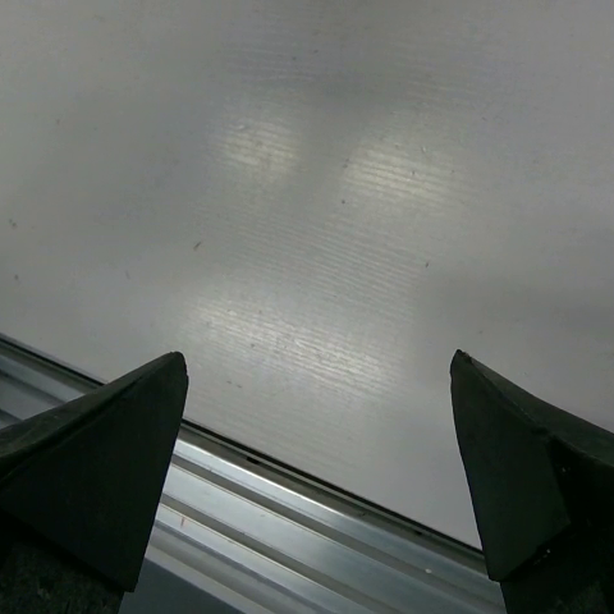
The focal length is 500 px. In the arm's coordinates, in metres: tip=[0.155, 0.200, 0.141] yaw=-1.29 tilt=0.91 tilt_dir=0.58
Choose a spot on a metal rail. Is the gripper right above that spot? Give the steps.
Metal rail: pixel (298, 512)
Spot straight below the gripper: (414, 334)
Gap right in the picture ≈ -0.069 m
Gap up in the picture ≈ -0.108 m
Picture right, in the arm's axes = (cos(yaw), sin(yaw)) = (cos(-1.29), sin(-1.29)) = (0.277, -0.961)
Picture up, in the arm's axes = (-sin(yaw), cos(yaw)) = (0.961, 0.277)
Move = gap right × picture right + gap up × picture up = -0.069 × (0.277, -0.961) + (-0.108) × (0.961, 0.277) = (-0.123, 0.036) m
Goal = tip + move = (0.155, 0.200) + (-0.123, 0.036) = (0.032, 0.236) m
Distance to move = √((-0.123)² + 0.036²) = 0.128 m
Lined up (within 0.02 m)? 0.128 ≥ 0.02, so no
